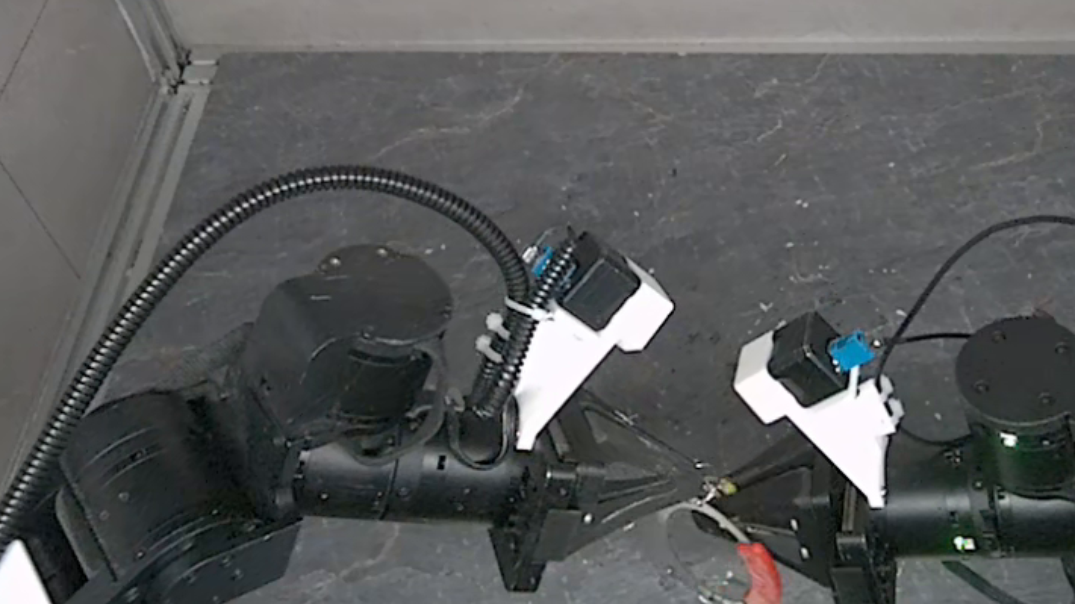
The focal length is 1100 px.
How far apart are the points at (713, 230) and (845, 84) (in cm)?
24.5
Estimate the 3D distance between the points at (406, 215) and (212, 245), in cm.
68.1
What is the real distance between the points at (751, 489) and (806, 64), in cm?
72.5
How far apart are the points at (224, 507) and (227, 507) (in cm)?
0.1
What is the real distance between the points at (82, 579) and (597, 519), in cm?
22.0
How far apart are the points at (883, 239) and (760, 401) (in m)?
0.584
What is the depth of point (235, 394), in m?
0.439
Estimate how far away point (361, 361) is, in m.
0.416
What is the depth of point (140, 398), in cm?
44.5
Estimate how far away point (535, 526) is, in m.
0.463
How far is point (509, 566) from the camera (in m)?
0.480
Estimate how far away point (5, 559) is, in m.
0.403
